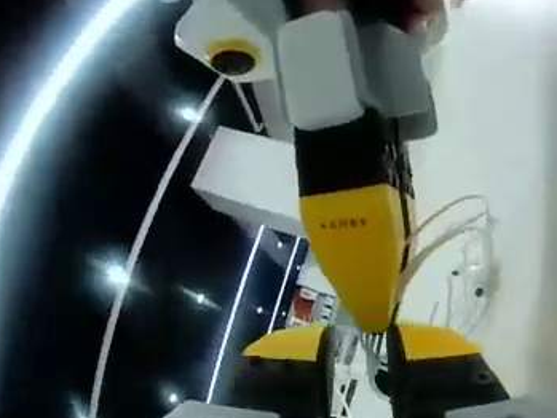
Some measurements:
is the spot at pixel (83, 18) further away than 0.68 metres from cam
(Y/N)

Y

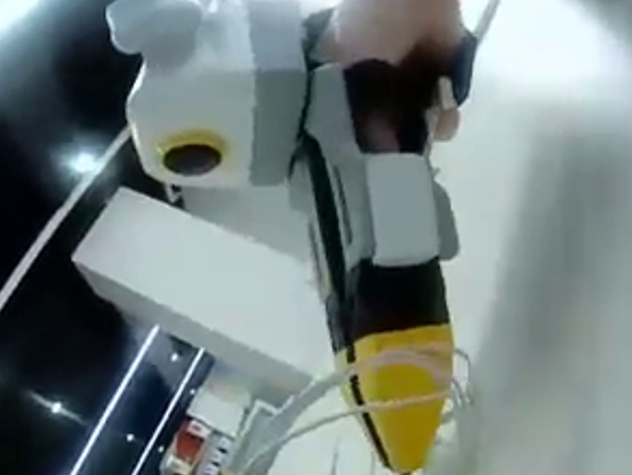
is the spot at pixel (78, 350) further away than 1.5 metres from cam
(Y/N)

Y

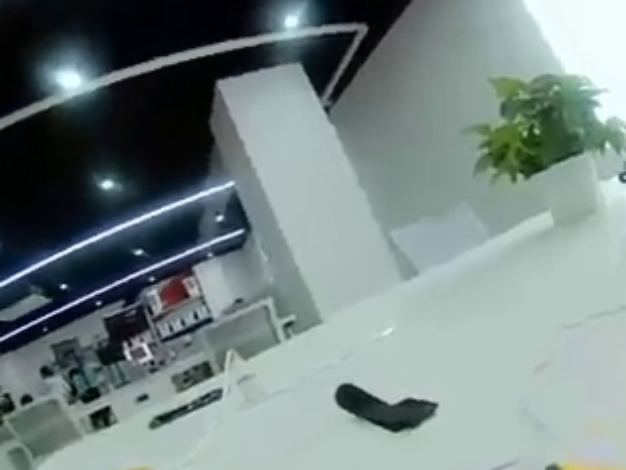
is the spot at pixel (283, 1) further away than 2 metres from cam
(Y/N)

Y

